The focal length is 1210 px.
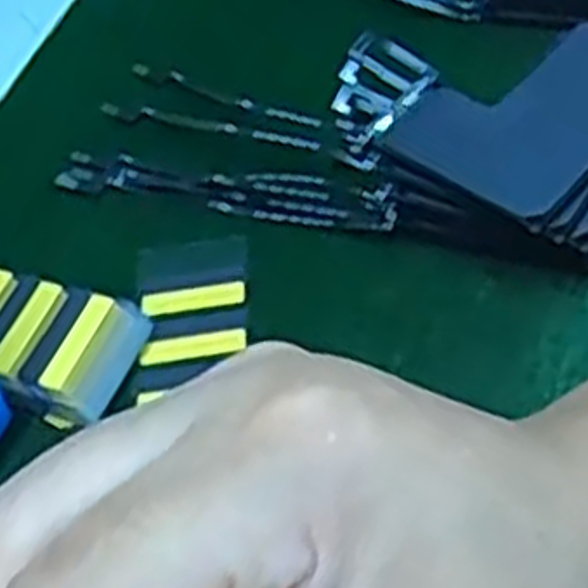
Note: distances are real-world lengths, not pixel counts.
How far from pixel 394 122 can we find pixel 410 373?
0.074 metres

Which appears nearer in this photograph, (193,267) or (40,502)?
(40,502)

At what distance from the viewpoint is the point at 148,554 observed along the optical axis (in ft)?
0.522

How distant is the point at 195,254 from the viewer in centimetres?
36.5

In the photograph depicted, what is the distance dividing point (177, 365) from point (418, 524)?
182mm

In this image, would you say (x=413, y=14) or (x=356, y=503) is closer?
(x=356, y=503)

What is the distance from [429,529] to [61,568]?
0.048 m

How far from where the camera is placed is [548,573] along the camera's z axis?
0.172 meters

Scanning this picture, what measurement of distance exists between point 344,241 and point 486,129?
0.055m

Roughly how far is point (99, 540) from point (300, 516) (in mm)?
26

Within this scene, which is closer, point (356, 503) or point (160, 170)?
point (356, 503)

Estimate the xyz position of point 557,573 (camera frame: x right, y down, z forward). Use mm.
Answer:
(37, 39, 173)

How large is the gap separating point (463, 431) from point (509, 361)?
0.494 feet

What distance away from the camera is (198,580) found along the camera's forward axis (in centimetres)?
16.0

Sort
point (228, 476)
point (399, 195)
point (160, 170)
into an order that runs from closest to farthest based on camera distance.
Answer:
point (228, 476)
point (399, 195)
point (160, 170)

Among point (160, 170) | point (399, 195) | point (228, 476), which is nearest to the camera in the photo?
point (228, 476)

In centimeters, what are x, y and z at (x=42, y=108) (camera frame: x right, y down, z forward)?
(-8.8, -6.5, 42.3)

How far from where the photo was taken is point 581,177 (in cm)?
32.7

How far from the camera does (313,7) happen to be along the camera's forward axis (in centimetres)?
43.2

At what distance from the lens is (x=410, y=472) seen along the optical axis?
0.167 metres

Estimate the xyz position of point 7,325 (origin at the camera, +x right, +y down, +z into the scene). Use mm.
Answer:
(-80, 8, 348)

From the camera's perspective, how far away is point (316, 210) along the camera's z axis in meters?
0.360

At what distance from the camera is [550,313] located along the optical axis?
0.333 meters
